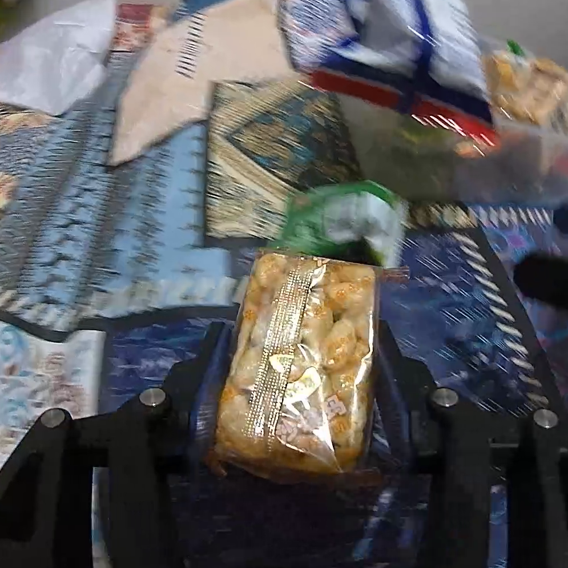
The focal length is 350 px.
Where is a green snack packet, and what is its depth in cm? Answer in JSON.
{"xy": [346, 221], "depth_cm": 15.8}
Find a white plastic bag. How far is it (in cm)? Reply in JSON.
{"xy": [43, 55], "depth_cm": 51.2}
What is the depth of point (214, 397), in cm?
8.4
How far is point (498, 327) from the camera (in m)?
0.156
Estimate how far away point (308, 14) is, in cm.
40.3
